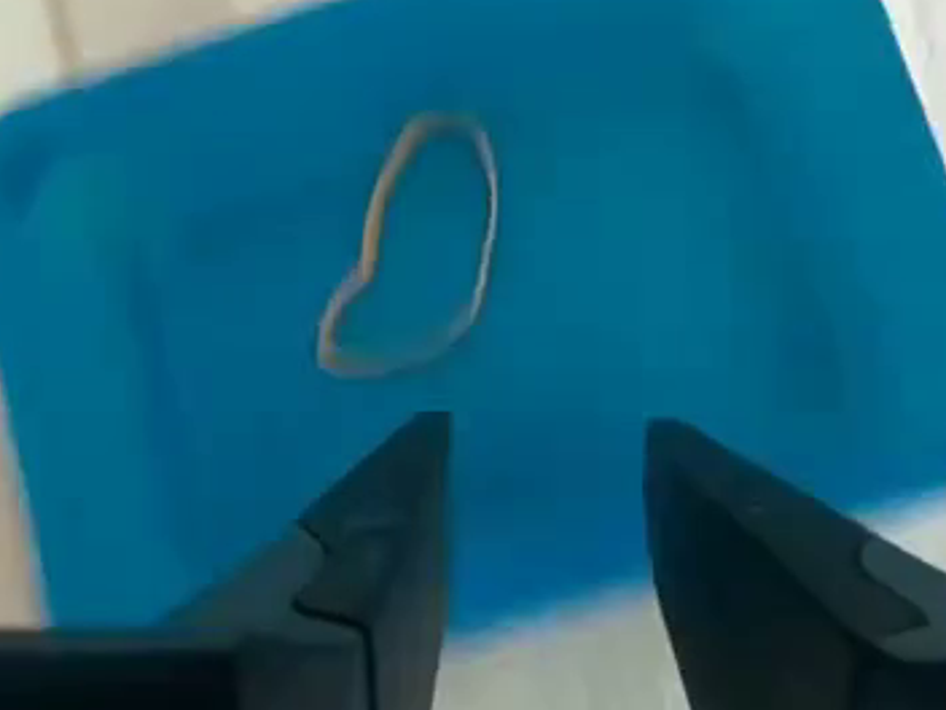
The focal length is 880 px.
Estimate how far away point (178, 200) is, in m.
0.234
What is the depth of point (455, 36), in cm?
20.3
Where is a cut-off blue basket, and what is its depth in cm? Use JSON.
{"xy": [743, 283], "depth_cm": 22.2}
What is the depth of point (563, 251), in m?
0.227
